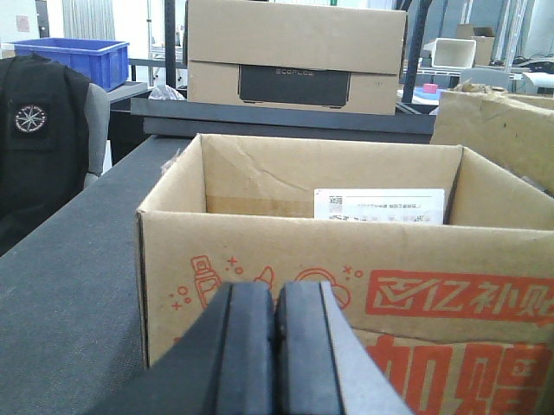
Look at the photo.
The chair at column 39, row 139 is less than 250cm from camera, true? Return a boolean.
true
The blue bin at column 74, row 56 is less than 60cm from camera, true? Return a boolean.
false
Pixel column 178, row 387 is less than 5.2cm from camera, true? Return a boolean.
false
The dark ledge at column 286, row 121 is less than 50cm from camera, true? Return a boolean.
false
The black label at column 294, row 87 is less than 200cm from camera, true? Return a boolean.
true
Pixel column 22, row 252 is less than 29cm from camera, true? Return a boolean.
false
